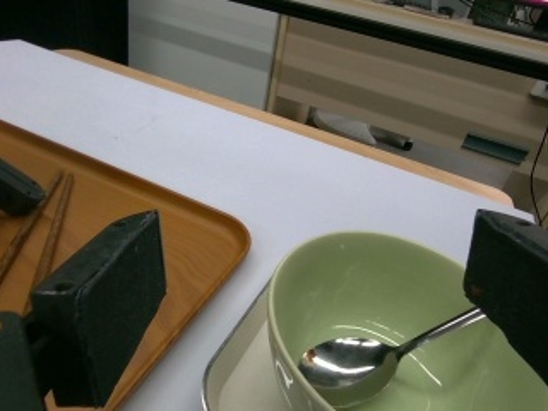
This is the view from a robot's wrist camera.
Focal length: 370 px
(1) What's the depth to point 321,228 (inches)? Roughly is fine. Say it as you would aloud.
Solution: thirteen inches
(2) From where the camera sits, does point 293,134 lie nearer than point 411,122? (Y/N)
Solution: Y
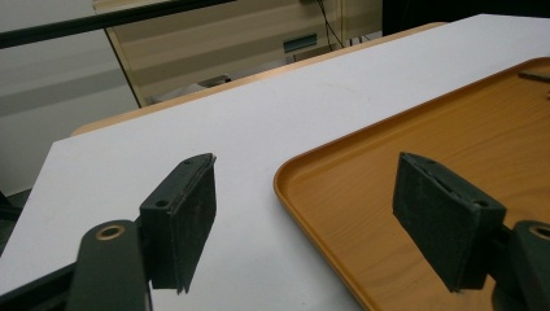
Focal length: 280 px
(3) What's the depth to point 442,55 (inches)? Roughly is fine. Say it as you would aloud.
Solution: seventeen inches
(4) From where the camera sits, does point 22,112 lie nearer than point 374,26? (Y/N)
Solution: Y
